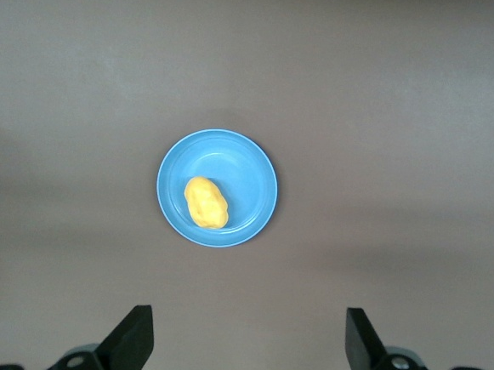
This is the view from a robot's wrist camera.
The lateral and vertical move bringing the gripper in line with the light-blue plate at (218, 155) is 3.1 inches to the left and 3.2 inches up.
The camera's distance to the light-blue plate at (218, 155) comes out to 21.8 inches.
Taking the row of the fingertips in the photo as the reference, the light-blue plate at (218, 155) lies above it.
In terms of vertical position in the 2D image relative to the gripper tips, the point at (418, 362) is further down.
